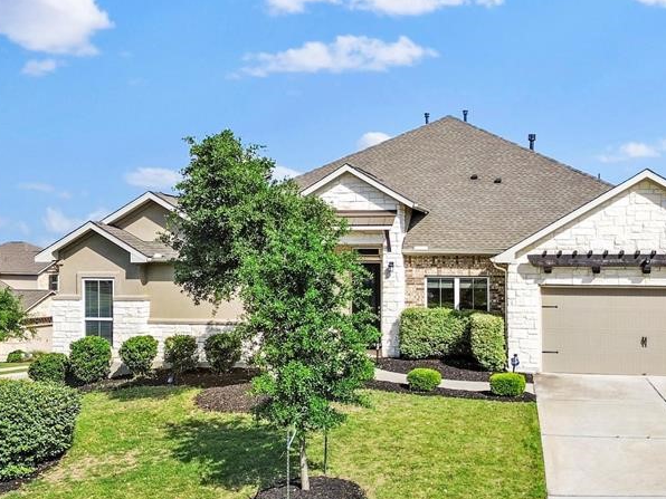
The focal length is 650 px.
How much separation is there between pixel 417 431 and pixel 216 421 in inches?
144

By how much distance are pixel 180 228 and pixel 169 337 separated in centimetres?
408

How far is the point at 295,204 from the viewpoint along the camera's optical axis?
12746mm

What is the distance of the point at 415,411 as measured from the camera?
1179 centimetres

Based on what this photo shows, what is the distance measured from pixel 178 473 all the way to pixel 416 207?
10.6m

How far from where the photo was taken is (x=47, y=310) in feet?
139

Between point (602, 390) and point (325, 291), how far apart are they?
813 cm

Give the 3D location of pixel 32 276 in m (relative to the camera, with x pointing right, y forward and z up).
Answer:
(-24.70, 56.24, -2.22)

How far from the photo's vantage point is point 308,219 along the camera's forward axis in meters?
13.0

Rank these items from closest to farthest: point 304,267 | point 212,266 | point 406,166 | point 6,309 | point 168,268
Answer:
point 304,267, point 212,266, point 168,268, point 406,166, point 6,309

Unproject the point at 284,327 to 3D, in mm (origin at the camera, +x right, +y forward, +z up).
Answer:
(-574, 7900, -944)

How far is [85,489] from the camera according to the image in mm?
8806

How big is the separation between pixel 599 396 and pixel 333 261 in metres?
7.61

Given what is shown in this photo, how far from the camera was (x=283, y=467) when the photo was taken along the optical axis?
9.07 metres

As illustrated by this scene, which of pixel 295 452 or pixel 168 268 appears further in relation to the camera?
pixel 168 268

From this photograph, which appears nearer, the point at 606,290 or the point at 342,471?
the point at 342,471

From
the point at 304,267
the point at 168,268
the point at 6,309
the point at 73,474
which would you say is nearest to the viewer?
the point at 304,267

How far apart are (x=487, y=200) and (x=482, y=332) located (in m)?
5.63

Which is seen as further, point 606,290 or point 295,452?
point 606,290

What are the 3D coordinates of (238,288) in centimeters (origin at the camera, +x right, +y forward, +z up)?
(-203, 1438, -85)

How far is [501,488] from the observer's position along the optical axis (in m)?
8.04

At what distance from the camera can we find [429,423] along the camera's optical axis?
36.0 feet

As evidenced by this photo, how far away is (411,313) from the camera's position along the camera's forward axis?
16546mm
